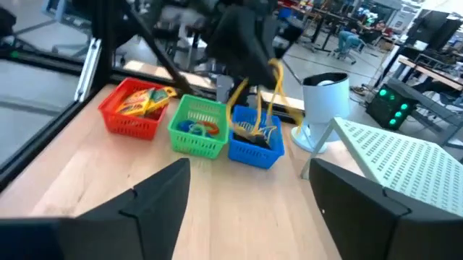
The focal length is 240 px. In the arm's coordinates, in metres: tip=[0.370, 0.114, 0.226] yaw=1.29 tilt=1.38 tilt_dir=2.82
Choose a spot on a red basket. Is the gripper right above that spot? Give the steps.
Red basket: pixel (136, 110)
Spot straight below the gripper: below the picture
Offset right in the picture: about -0.161 m
Offset up in the picture: about 0.334 m
Picture right, in the arm's axes = (cos(yaw), sin(yaw)) = (cos(1.29), sin(1.29)) = (0.277, 0.961)
Picture up, in the arm's axes = (-sin(yaw), cos(yaw)) = (-0.961, 0.277)
Move = offset right * picture right + offset up * picture up = -0.161 * (0.277, 0.961) + 0.334 * (-0.961, 0.277) = (-0.366, -0.062) m
Target = tip + move = (0.370, 0.114) + (-0.366, -0.062) = (0.004, 0.052) m
Length of the move = sqrt((-0.366)^2 + (-0.062)^2) = 0.371 m
Lined up (within 0.02 m)? 0.371 >= 0.02, so no
